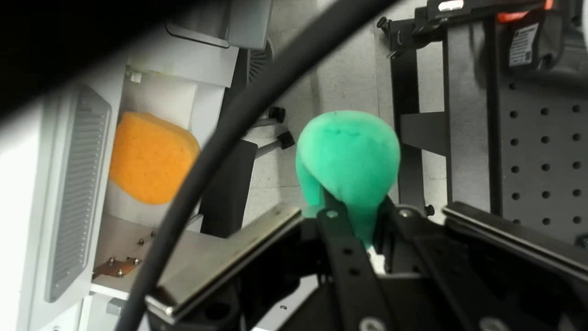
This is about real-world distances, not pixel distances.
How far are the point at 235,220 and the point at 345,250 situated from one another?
58.0 cm

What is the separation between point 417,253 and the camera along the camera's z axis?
0.10m

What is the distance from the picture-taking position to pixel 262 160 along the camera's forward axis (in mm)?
1139

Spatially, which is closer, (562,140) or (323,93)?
(562,140)

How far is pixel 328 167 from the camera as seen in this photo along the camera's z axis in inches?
5.70

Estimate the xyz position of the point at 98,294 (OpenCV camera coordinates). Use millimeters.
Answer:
(-206, 136, 356)

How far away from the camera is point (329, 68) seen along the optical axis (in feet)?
3.55

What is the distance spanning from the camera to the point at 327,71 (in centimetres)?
108.4

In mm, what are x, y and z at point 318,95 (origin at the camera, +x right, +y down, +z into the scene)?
(79, -229, 1096)

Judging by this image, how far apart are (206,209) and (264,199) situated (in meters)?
0.51

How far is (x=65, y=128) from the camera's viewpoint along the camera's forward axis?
0.815ft

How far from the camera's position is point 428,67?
998 mm

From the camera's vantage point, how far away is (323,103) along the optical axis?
1.10 meters

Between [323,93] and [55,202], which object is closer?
[55,202]

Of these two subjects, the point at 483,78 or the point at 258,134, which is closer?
the point at 483,78

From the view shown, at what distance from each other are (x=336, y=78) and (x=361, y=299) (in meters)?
1.06

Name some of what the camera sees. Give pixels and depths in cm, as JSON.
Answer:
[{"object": "green plushie", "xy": [349, 151], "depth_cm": 14.2}, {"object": "sponge", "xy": [154, 158], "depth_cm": 46.9}]

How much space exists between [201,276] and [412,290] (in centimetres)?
5.8
